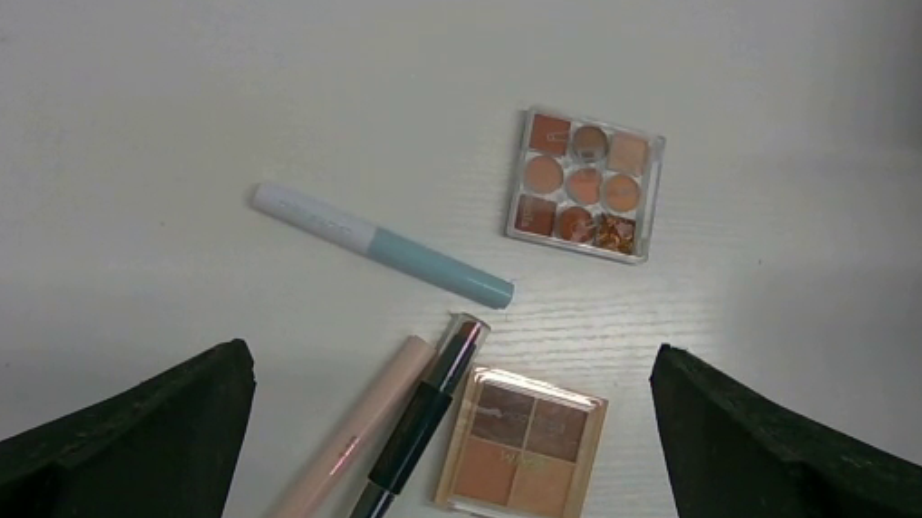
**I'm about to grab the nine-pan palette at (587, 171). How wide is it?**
2.8 in

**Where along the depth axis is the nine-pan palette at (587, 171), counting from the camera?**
13.7 in

